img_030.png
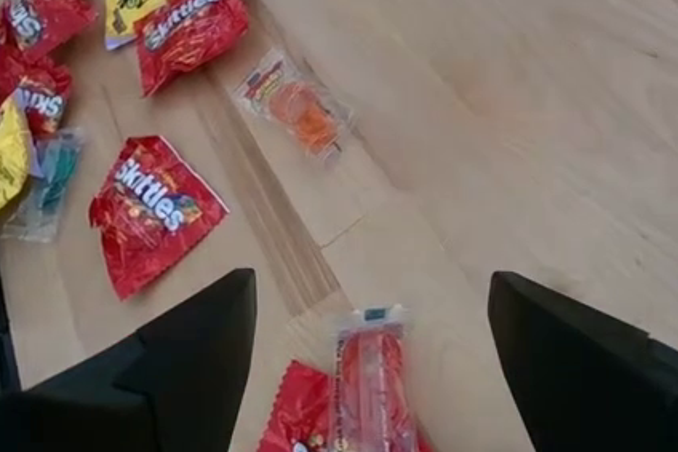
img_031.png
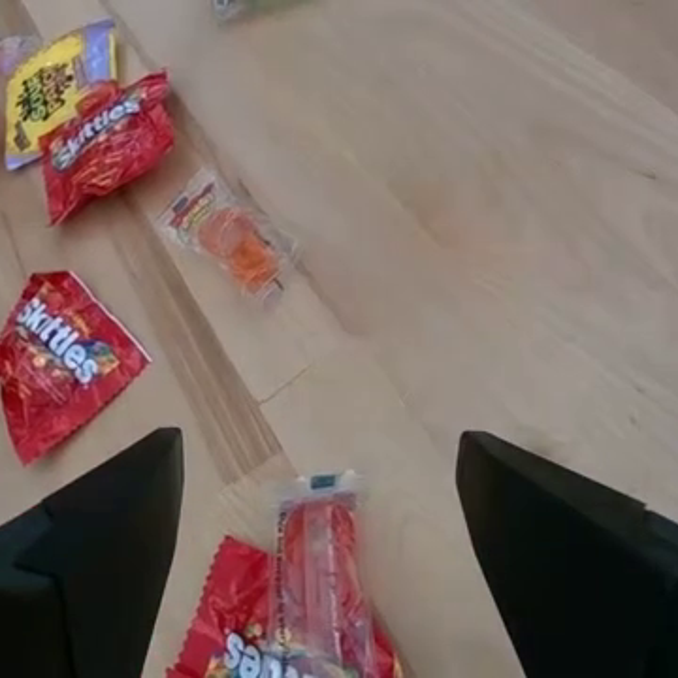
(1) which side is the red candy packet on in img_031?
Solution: left
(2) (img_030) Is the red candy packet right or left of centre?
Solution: left
